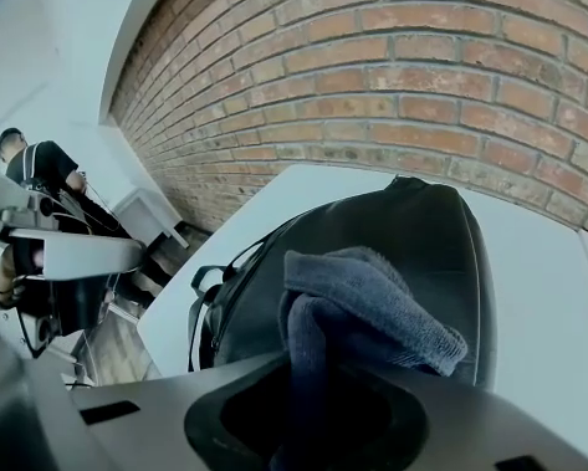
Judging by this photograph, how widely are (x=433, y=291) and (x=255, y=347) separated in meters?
0.141

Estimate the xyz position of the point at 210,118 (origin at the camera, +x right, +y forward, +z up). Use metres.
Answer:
(-0.326, 0.658, 0.460)

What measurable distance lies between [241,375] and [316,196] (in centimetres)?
39.7

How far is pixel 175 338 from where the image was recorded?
261mm

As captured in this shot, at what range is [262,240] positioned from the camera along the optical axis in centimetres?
29.4

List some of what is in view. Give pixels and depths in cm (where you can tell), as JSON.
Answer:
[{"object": "backpack", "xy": [441, 237], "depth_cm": 11.4}, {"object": "person", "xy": [39, 163]}, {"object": "cloth", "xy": [368, 292], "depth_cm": 9.1}]

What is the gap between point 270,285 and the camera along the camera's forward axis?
0.175 meters

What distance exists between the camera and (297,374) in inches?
3.04

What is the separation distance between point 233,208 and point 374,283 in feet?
3.576

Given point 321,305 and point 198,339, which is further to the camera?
point 198,339

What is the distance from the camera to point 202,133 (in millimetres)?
751

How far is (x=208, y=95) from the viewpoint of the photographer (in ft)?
1.891

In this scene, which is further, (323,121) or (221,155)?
(221,155)

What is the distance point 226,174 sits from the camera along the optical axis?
871 millimetres

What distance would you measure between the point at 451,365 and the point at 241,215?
457mm

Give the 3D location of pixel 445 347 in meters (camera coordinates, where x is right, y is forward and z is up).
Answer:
(0.075, 0.066, -0.054)

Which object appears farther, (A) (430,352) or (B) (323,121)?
(B) (323,121)

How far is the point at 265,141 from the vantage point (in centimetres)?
59.7
